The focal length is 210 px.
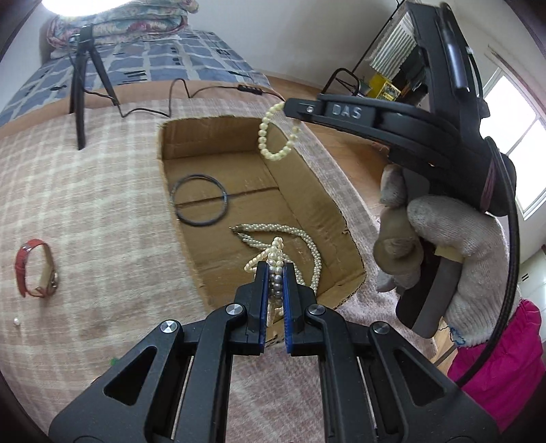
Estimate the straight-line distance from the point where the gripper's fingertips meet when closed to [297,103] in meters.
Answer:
0.129

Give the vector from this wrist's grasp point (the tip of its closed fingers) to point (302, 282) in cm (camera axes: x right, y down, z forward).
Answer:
(3.4, 4.2, 10.0)

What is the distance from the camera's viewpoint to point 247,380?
0.159 meters

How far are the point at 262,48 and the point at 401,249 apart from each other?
1807 millimetres

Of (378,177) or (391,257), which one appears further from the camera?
(378,177)

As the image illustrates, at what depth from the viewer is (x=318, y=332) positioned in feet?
0.223

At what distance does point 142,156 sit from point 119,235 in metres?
0.127

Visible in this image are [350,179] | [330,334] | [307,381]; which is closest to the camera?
[330,334]

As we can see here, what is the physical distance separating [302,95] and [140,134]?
63.41 inches

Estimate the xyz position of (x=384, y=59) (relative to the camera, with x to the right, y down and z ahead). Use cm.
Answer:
(98.2, -137.6, 127.7)

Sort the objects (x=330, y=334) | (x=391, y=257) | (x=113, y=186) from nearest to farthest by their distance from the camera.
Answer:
1. (x=330, y=334)
2. (x=391, y=257)
3. (x=113, y=186)

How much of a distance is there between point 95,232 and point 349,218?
14.58 inches

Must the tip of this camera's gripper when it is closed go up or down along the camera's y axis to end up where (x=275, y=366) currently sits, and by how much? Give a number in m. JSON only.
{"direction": "down", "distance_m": 0.123}

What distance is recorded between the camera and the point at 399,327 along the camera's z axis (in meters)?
0.258

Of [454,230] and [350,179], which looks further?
[350,179]

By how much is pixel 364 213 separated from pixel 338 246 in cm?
14.4

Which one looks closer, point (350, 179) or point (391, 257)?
point (391, 257)

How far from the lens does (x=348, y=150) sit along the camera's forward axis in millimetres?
1264

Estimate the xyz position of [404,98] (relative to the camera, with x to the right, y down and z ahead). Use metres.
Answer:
(1.456, -1.299, 1.742)

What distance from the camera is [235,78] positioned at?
1.806ft

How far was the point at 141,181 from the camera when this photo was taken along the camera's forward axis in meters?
0.231

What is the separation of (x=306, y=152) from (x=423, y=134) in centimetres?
35.0

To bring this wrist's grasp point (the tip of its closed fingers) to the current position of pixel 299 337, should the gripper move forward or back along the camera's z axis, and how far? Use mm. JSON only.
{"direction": "back", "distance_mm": 65}

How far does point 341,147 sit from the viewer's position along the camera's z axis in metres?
1.243

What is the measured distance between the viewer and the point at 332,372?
44 mm

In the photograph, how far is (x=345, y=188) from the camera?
37.4 centimetres

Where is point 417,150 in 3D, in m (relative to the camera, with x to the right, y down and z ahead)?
(0.057, -0.025, 0.066)
